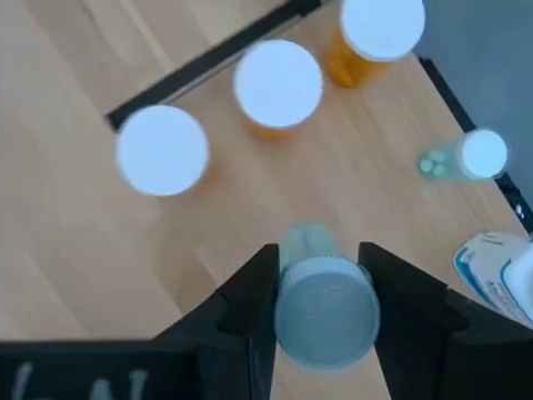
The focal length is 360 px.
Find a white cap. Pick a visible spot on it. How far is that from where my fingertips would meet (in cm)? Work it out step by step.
Where the fingertips would meet: pixel (324, 259), depth ≈ 10.9 cm
White cap: pixel (161, 143), depth ≈ 17.8 cm
Ahead = object depth - fingertip depth = 17.8 - 10.9 = 6.9 cm
Right of the fingertips ≈ -7.4 cm
Down from the fingertips ≈ -4.5 cm
Total distance = √(ahead² + right² + down²) = √(6.9² + (-7.4)² + (-4.5)²) = 11.1 cm
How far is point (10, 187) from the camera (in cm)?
37.5
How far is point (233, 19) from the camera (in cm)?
39.0
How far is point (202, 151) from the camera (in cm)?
17.8
